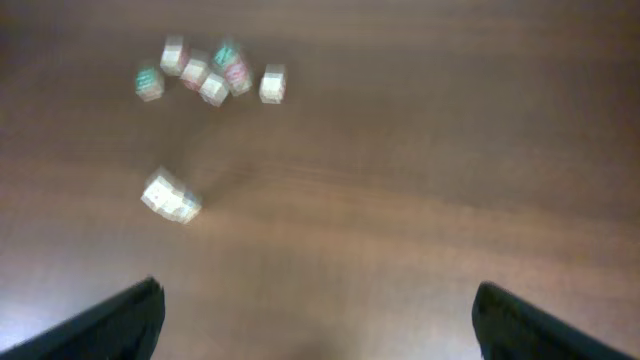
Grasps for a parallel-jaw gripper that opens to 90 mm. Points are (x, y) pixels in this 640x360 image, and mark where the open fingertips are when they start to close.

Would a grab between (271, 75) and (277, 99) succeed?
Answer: No

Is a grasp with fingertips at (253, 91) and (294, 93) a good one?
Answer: Yes

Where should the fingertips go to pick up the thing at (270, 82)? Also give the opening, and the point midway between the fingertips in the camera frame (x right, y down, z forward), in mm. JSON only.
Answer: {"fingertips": [[256, 92], [292, 90]], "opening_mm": 60, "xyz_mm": [-72, -147, 546]}

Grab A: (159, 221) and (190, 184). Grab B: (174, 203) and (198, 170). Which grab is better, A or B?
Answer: A

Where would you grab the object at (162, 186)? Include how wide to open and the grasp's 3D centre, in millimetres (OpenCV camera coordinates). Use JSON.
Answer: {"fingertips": [[160, 217], [184, 185]], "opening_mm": 57, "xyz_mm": [-214, 33, 479]}

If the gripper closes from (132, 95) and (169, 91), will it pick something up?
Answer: Yes

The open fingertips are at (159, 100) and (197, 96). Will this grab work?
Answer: No

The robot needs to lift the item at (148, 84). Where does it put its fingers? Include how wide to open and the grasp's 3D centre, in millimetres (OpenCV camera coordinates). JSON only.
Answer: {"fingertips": [[135, 93], [166, 88]], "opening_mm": 55, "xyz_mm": [-288, -153, 561]}

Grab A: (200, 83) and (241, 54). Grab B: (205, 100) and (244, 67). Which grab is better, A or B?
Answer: B

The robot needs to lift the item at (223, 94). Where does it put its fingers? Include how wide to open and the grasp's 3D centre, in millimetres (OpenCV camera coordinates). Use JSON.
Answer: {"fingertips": [[203, 99], [244, 70]], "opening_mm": 88, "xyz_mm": [-160, -162, 556]}

